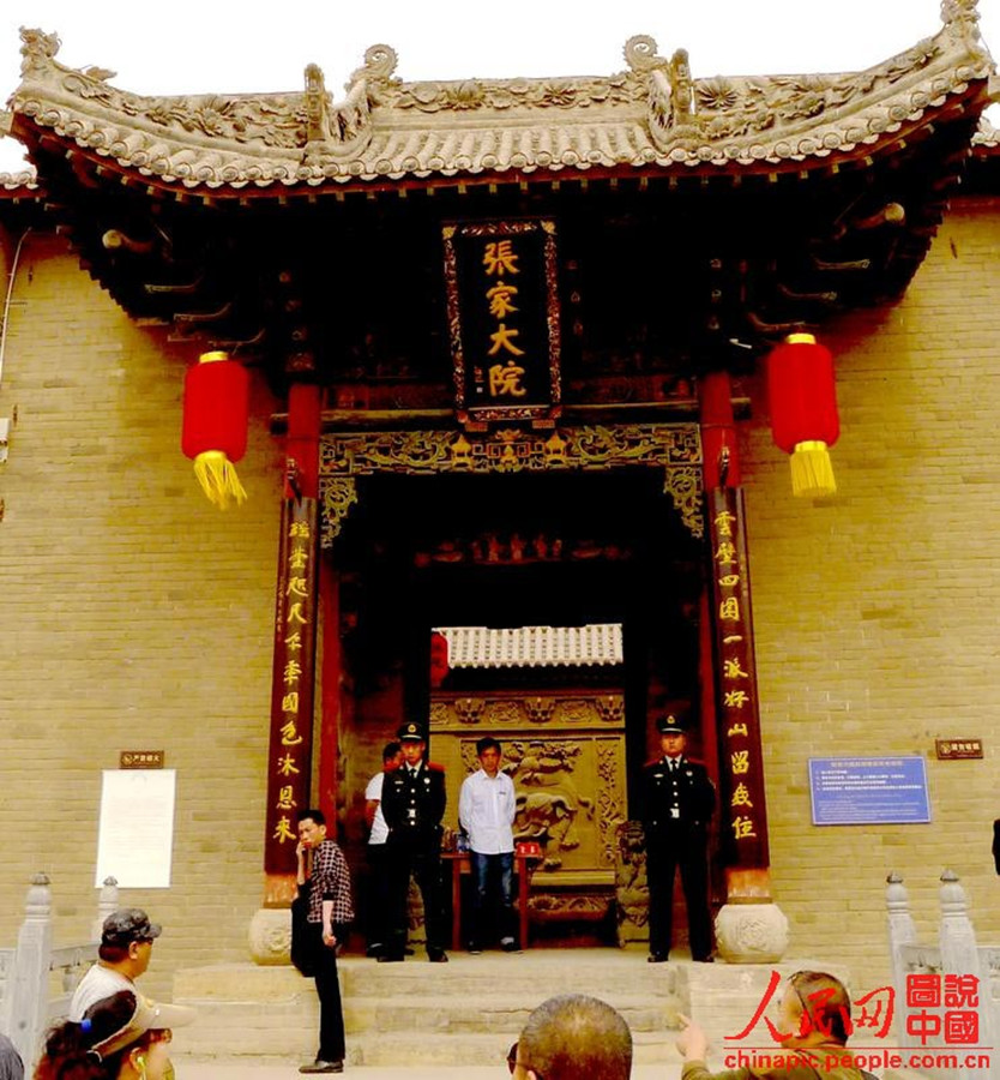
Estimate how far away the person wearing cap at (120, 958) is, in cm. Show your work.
Opposite edges: (126, 909), (79, 1020)
Real span ≈ 36.0 cm
Span in pixels = sqrt((126 - 79)^2 + (1020 - 909)^2) = 121 px
Focal length ≈ 1080 px
Distance from the camera = focal length * real span / span in pixels = 1080 * 36.0 / 121 = 321.3 cm
